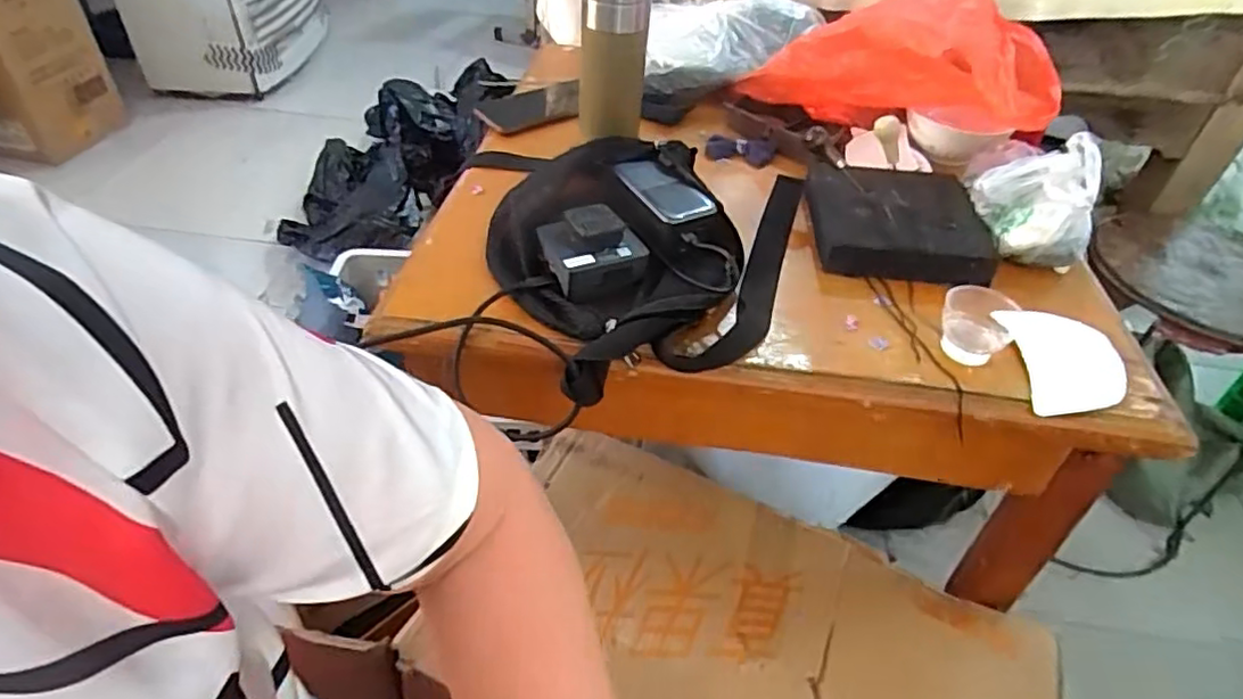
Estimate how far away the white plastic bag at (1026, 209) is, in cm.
61.7
